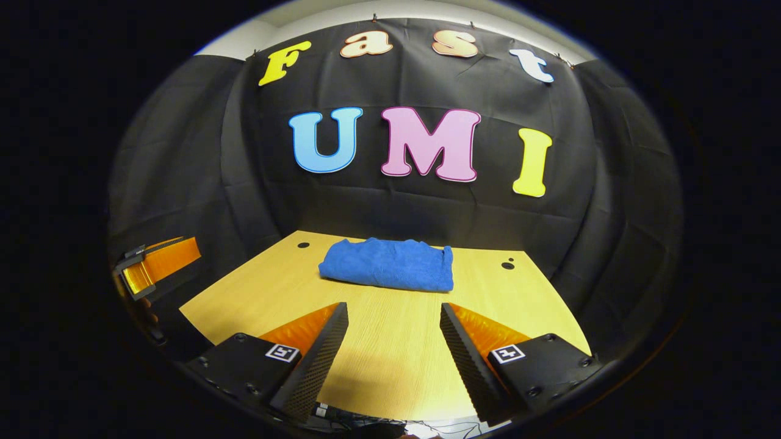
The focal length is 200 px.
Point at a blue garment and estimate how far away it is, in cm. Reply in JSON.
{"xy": [390, 264], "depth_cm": 62.8}
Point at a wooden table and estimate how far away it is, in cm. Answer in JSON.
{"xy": [378, 347], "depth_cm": 32.6}
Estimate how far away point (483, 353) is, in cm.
7.0
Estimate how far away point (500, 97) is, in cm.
49.8
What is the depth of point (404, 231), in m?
0.839
